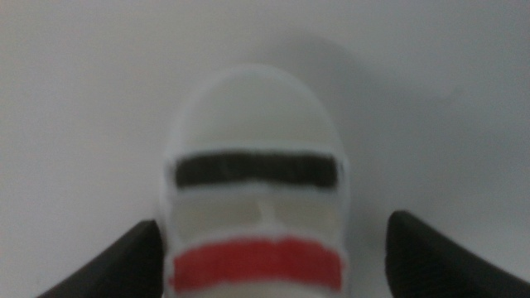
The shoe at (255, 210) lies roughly 2.9 centimeters from the fingertips.
